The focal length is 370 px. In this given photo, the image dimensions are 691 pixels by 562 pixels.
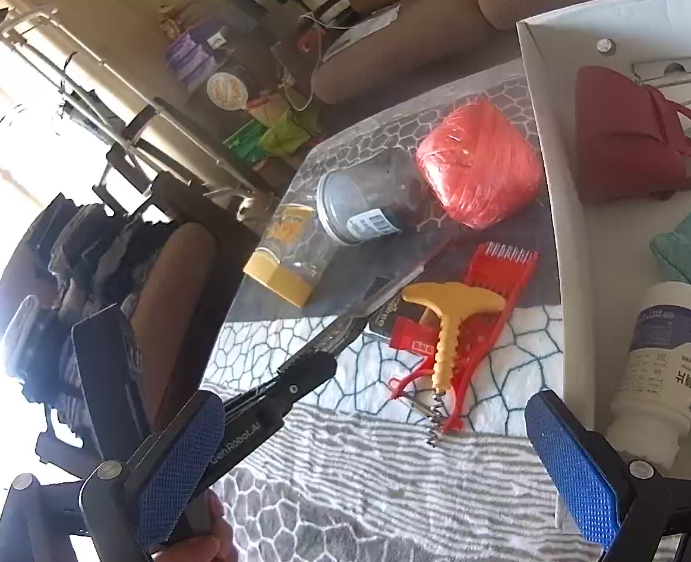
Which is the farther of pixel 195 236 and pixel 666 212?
pixel 195 236

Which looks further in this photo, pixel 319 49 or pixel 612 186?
pixel 319 49

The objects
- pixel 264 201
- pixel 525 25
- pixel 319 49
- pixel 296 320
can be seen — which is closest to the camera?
pixel 525 25

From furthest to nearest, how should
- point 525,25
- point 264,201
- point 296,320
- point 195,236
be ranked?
point 264,201
point 195,236
point 296,320
point 525,25

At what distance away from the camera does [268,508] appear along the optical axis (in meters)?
0.294

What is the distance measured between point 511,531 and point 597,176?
0.761 ft

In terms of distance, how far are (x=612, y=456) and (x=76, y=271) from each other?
121.8cm

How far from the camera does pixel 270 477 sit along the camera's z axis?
0.313 m

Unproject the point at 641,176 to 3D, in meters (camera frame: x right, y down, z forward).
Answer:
(0.195, -0.071, 0.178)

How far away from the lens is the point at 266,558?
26.2 cm

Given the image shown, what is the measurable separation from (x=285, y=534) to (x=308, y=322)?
8.78 inches

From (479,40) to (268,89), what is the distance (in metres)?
0.959

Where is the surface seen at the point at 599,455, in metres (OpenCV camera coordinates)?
(0.059, 0.042, 0.064)

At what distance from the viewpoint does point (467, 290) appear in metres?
0.252

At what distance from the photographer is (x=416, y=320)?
0.888 feet

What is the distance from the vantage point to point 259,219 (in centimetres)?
127.5

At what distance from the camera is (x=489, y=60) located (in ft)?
2.622

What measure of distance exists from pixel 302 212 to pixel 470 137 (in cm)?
21.9

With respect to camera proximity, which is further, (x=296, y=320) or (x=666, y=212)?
(x=296, y=320)

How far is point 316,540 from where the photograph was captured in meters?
0.244

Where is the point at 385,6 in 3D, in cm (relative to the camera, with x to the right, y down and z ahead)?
(13.5, -110.6, 116.6)

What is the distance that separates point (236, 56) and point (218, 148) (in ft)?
1.899

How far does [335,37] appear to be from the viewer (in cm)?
115.2
